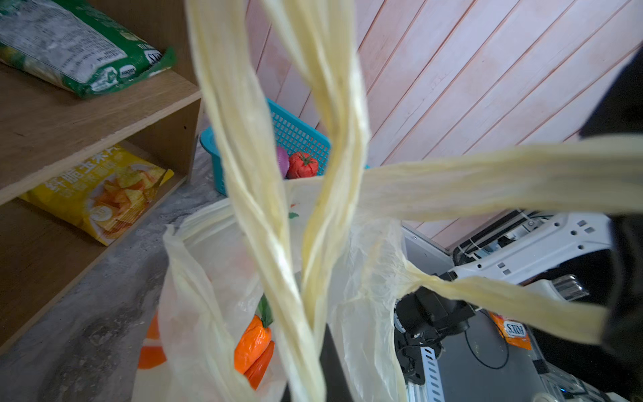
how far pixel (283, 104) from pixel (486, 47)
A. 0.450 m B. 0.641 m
A. 0.450 m
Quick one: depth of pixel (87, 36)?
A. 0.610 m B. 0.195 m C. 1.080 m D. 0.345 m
B. 0.195 m
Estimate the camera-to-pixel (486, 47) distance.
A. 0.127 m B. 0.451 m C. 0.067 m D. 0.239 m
B. 0.451 m
